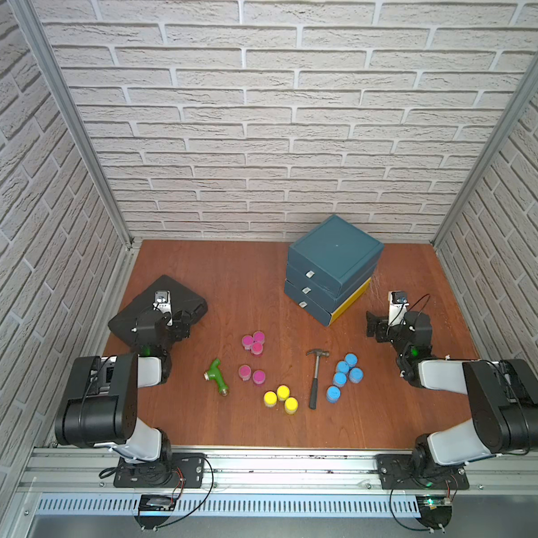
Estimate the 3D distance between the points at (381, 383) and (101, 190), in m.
1.043
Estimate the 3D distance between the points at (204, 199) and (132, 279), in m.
0.372
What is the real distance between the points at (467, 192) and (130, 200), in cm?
113.5
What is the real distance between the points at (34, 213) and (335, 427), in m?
0.897
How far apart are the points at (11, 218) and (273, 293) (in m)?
0.715
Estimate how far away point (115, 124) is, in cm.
92.9
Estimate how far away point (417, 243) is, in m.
1.242
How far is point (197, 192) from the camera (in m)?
1.111
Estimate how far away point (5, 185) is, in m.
0.673
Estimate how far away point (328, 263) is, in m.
0.866
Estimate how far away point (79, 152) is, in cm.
95.4
